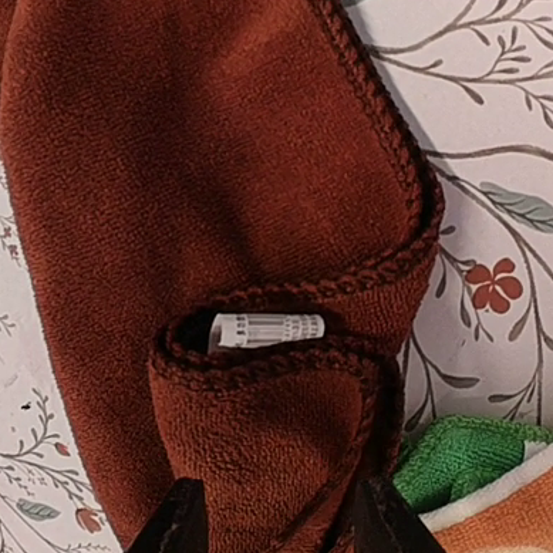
direction to move the rust-brown towel at <209, 151> to reach the floral table cover at <548, 46>, left or right: right
From the camera's view, the green towel at <462, 454> is located, with respect to the hand, on the right.
Sliding the floral table cover at <548, 46> over to the green towel at <462, 454> would move it in the image in this vertical direction: down.
the on-screen vertical direction for getting the rust-brown towel at <209, 151> to the green towel at <462, 454> is down
